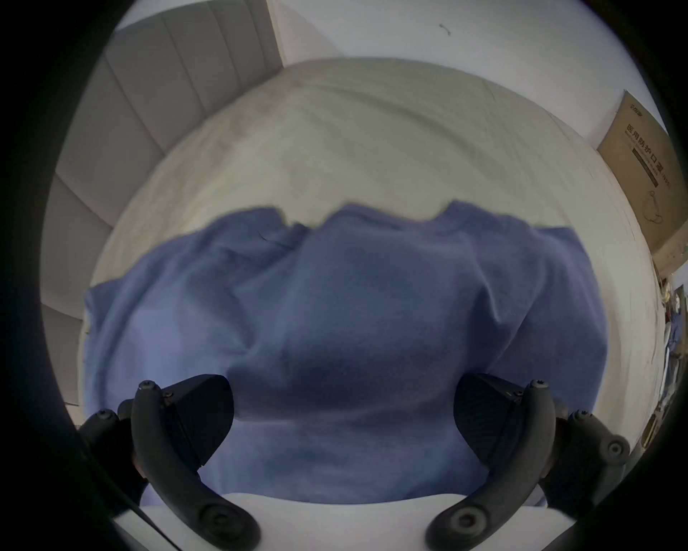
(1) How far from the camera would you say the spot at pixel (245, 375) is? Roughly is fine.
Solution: 3 in
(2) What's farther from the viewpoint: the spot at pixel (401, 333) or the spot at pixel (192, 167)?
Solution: The spot at pixel (192, 167)
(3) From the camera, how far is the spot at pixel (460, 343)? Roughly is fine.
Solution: 3 in
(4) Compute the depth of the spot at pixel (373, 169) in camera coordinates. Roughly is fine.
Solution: 6 in
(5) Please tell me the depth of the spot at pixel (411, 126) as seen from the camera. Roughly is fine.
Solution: 8 in
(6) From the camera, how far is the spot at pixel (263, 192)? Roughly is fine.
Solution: 6 in
